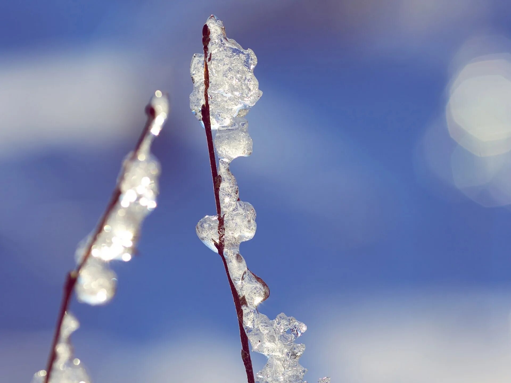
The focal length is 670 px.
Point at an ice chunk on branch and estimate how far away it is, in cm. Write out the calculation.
Pixel: (223, 78)
Endpoints: (215, 17), (227, 126)
Apparent span = sqrt((227 - 215)**2 + (126 - 17)**2) = 110 px
Physical span ~ 2.5 cm
Depth = focal length * physical span / apparent span = 670 * 2.5 / 110 = 15.2 cm
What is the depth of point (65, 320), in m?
0.112
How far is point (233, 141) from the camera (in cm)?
15.3
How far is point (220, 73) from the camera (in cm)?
15.1
